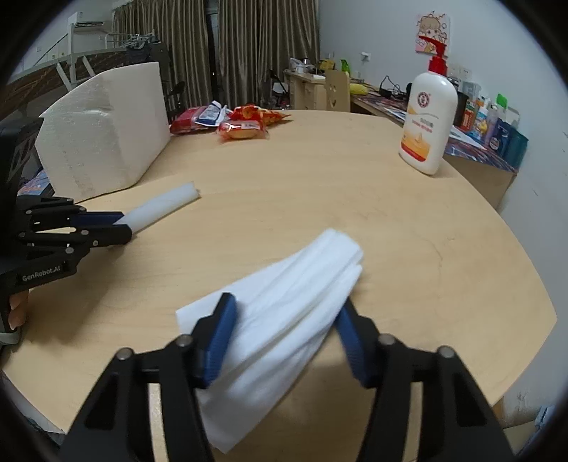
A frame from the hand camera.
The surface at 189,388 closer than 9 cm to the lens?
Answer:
Yes
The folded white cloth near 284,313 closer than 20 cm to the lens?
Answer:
Yes
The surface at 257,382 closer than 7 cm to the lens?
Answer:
No
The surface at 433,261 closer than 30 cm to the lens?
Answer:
Yes
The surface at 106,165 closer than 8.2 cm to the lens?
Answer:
No
